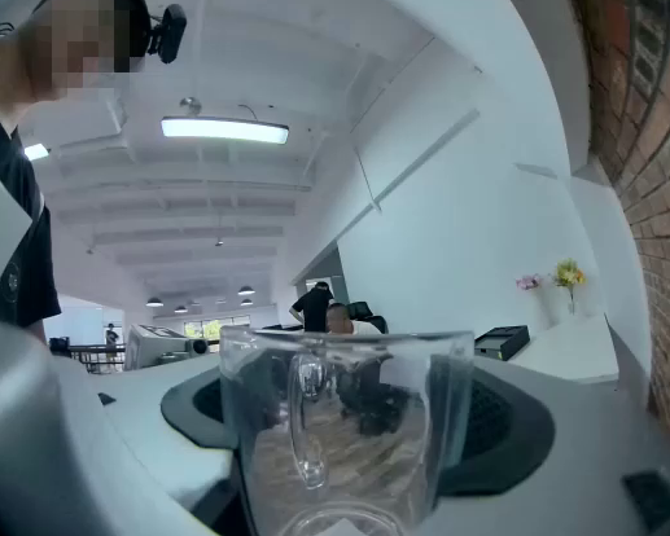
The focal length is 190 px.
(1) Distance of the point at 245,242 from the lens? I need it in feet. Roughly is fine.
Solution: ~16 ft
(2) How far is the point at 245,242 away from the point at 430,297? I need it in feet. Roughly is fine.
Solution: ~15 ft
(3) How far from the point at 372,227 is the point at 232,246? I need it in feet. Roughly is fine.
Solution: ~14 ft
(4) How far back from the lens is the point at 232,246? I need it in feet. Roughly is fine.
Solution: ~16 ft
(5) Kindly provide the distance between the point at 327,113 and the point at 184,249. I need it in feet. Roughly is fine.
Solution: ~16 ft
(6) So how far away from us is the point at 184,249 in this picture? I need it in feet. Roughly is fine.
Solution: ~15 ft
